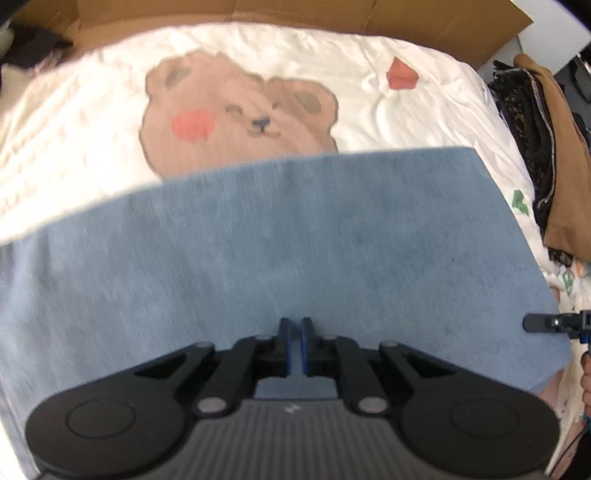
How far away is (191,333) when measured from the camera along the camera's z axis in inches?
5.46

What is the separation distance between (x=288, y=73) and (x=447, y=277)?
25.1 centimetres

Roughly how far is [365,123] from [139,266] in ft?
0.781

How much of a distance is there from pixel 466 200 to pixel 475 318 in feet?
0.358

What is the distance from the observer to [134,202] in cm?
14.1

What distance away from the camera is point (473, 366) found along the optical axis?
0.173 metres

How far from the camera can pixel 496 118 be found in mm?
305

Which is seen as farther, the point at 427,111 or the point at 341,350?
the point at 427,111

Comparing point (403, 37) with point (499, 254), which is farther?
point (403, 37)

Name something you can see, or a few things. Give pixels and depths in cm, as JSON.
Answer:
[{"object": "folded blue denim cloth", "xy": [295, 240], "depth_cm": 16.6}, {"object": "bear-print bed sheet", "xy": [240, 110], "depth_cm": 21.2}]

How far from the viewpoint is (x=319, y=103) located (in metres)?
0.240

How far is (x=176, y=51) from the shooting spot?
0.719 ft

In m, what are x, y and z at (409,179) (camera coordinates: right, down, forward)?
(0.094, -0.063, 0.202)

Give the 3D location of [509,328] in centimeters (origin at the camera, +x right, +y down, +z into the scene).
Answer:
(19.9, 6.6, 18.7)

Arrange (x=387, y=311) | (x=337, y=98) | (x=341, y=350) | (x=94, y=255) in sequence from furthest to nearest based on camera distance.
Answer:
(x=337, y=98) → (x=387, y=311) → (x=94, y=255) → (x=341, y=350)

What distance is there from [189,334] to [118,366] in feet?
0.158

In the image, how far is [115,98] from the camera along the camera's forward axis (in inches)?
7.76

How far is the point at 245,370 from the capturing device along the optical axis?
75 millimetres
